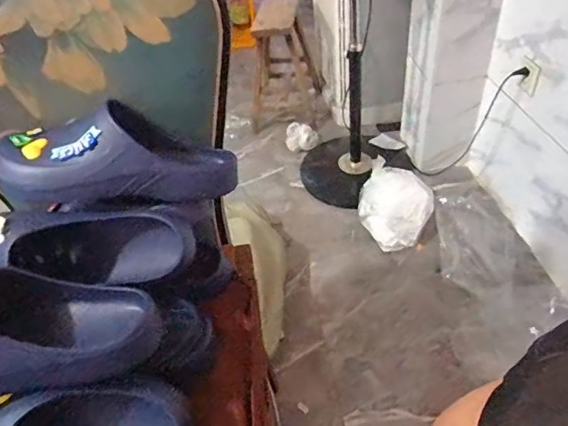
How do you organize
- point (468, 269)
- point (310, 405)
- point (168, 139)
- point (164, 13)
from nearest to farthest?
point (164, 13), point (168, 139), point (310, 405), point (468, 269)

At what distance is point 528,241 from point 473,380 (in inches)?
19.49

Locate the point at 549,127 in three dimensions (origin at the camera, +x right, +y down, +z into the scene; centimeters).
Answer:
(70.4, -22.8, 116.3)

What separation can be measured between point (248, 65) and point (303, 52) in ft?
2.11

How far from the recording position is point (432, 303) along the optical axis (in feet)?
4.04

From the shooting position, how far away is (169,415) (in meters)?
0.48

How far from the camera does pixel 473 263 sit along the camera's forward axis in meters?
1.28

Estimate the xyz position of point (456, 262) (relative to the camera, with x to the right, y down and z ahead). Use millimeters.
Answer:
(501, 145, 1292)

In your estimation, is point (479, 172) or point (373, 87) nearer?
point (479, 172)

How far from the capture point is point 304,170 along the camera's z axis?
1725 mm

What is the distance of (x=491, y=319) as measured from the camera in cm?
114.9

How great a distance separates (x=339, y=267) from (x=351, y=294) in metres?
0.10

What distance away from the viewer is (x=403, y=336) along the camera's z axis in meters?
1.20

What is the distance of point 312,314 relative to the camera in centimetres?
127.6

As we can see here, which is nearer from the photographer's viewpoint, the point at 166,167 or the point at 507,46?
the point at 166,167

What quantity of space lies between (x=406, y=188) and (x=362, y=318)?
0.42 metres

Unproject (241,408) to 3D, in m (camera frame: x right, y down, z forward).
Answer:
(-0.048, 0.226, 0.531)

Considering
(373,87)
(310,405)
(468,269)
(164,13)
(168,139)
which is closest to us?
(164,13)

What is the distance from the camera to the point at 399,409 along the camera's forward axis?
107.0 centimetres

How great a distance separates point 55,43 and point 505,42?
47.55 inches

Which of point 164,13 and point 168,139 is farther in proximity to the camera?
point 168,139

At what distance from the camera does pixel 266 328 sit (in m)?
1.23

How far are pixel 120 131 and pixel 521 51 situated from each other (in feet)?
3.74
